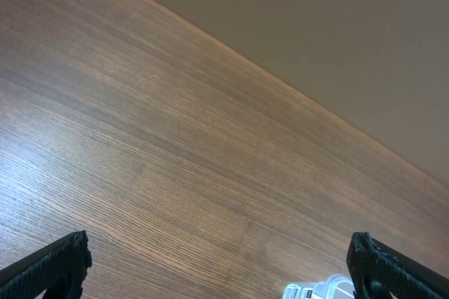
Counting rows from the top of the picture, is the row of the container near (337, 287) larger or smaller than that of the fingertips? larger
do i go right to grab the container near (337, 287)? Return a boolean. true
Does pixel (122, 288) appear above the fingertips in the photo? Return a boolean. false
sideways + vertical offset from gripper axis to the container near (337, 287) right by 122 mm and down by 179 mm
